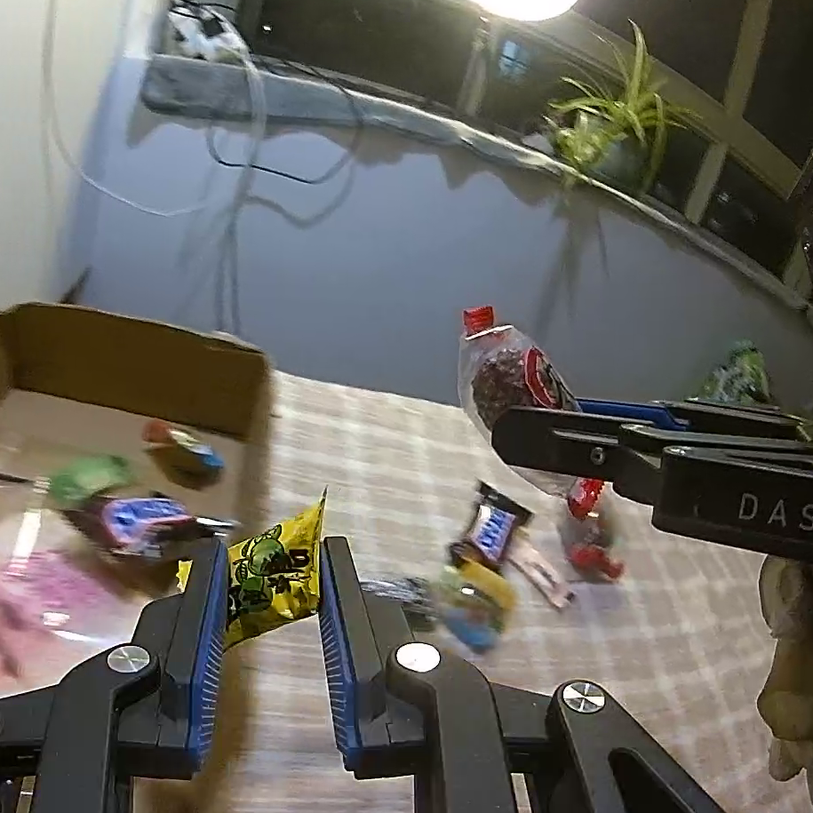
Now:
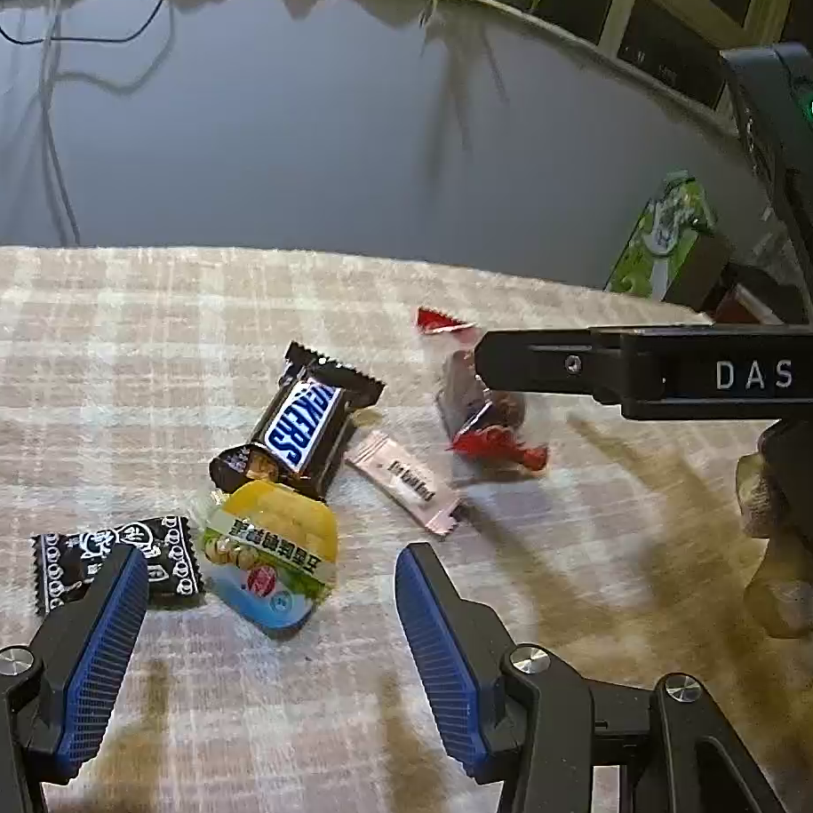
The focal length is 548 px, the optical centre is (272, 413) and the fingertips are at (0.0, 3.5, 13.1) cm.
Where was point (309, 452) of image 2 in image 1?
[499, 550]
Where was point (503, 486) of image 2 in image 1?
[594, 586]
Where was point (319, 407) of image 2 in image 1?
[501, 524]
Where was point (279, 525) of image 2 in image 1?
[488, 589]
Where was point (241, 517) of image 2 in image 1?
[469, 581]
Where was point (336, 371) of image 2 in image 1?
[506, 502]
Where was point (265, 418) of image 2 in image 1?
[468, 526]
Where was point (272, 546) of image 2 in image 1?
[485, 599]
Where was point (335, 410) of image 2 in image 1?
[509, 527]
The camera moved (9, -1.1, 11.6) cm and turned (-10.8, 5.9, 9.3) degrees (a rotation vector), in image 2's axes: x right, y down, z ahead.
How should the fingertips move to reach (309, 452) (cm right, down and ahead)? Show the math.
Same point in image 1: (499, 550)
Lens distortion: too large to triangulate
Estimated depth ≈ 18.3 cm
Right of the camera = (x - centre x) * depth / focal length = (309 - 272) * 18.3 / 548 = 1.2 cm
Down from the camera = (y - centre y) * depth / focal length = (452 - 413) * 18.3 / 548 = 1.3 cm
From the fingertips = (right, down, depth) - fingertips = (1.2, 1.3, 18.3) - (0.0, 3.5, 13.1) = (1.2, -2.2, 5.2) cm
Between the fingers? no
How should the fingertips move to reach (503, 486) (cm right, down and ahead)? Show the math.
Same point in image 1: (594, 586)
Lens distortion: too large to triangulate
Estimated depth ≈ 21.2 cm
Right of the camera ≈ 9.6 cm
Down from the camera ≈ 3.0 cm
From the fingertips = (right, down, depth) - fingertips = (9.6, 3.0, 21.2) - (0.0, 3.5, 13.1) = (9.6, -0.5, 8.1) cm
Between the fingers? no
